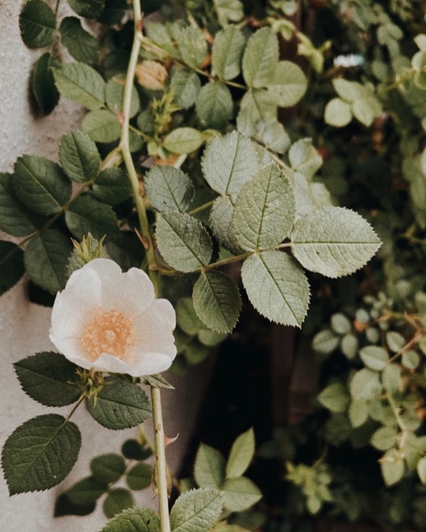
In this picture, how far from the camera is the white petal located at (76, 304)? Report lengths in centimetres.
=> 37.9 centimeters.
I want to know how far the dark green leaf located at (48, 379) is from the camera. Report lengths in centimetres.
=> 40.1 centimeters.
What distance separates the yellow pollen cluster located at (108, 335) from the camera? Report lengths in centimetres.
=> 38.9 centimeters.
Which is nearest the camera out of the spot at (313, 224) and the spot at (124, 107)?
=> The spot at (313, 224).
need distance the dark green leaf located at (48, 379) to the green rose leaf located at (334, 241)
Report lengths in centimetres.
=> 15.9 centimeters.
